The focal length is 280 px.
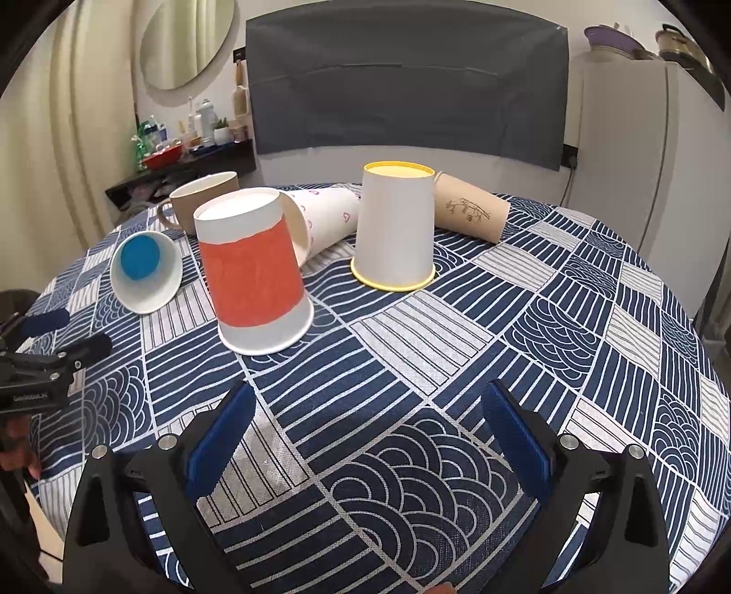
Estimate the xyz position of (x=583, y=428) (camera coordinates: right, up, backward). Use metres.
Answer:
(0.134, -0.076, -0.121)

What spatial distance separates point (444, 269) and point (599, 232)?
0.352 metres

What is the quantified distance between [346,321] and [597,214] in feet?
3.099

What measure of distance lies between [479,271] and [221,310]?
22.2 cm

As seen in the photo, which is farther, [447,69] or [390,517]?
[447,69]

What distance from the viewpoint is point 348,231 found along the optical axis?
278mm

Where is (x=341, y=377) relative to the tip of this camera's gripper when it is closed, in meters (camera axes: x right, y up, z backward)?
(-0.015, -0.007, -0.034)

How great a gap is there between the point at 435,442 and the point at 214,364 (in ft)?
0.483

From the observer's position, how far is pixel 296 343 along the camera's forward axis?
0.185 meters

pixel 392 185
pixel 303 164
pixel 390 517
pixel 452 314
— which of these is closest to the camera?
pixel 390 517

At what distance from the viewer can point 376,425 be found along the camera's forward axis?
139 millimetres

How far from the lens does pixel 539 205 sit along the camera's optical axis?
16.02 inches

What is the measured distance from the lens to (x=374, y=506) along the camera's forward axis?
0.105 m

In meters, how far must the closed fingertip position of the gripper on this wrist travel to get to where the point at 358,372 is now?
0.038

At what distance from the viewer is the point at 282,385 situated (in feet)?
0.520

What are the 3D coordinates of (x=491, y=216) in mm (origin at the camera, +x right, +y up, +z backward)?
(134, 93, -265)

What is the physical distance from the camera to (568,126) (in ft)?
2.162

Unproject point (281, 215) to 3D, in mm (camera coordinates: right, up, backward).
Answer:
(-48, 51, -150)

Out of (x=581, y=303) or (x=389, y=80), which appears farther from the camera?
(x=389, y=80)

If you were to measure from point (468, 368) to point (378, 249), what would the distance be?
11.1 centimetres

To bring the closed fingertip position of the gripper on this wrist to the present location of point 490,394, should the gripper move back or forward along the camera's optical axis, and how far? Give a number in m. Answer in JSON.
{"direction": "back", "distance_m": 0.028}

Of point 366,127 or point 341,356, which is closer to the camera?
point 341,356

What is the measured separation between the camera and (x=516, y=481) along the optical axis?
4.18 inches

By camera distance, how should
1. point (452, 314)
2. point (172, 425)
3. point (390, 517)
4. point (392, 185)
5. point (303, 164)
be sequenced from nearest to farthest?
point (390, 517), point (172, 425), point (392, 185), point (452, 314), point (303, 164)

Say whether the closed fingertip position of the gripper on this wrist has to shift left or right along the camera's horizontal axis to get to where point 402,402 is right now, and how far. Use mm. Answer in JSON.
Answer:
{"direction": "right", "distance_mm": 20}

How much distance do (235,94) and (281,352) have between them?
1.136 metres

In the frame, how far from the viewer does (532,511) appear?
91 mm
